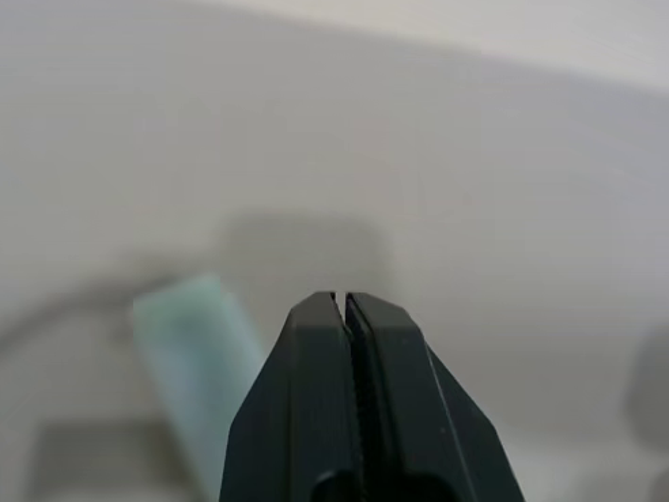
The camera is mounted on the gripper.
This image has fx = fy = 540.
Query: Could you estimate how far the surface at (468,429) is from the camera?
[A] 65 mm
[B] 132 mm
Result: [A]
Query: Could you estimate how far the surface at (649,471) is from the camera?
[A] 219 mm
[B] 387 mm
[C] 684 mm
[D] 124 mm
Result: [D]
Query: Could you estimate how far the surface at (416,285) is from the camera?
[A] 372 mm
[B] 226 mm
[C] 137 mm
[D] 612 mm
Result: [C]
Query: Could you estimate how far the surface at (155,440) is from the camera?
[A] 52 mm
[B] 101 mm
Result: [B]
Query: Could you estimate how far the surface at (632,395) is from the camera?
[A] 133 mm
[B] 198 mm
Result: [A]
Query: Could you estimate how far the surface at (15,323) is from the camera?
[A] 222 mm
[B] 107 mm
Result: [B]
